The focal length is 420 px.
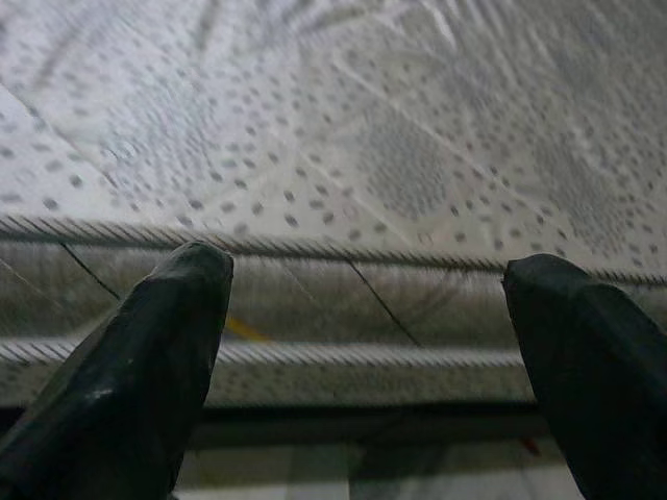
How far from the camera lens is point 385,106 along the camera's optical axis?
1.084ft

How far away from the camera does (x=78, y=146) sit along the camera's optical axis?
0.238 m

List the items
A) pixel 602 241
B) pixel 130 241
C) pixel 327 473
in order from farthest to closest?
pixel 327 473 > pixel 602 241 > pixel 130 241

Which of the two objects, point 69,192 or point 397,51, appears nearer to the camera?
point 69,192

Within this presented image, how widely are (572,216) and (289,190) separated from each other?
0.210 metres

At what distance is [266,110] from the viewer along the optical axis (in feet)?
0.965

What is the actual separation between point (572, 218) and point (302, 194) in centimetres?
20.0

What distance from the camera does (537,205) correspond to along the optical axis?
0.308 meters

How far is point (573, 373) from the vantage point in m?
0.074

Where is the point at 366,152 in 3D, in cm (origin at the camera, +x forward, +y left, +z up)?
(29.4, -2.3, 6.5)

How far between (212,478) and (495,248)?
45.8 centimetres

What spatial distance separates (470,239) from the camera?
0.272 meters

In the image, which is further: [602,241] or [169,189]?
[602,241]

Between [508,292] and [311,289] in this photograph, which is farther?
[311,289]

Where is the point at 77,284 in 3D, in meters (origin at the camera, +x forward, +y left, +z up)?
(0.213, 0.129, -0.019)

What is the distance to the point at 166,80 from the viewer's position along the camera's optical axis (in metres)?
0.287

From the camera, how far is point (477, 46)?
42.8 cm

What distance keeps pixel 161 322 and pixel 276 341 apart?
19.5 centimetres

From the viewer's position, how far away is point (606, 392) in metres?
0.066

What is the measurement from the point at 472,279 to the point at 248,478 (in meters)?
0.433

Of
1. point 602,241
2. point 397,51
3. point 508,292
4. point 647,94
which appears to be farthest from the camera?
point 647,94

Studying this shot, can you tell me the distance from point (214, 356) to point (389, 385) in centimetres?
26.3

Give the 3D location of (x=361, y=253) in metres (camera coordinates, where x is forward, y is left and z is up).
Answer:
(0.242, -0.016, -0.004)
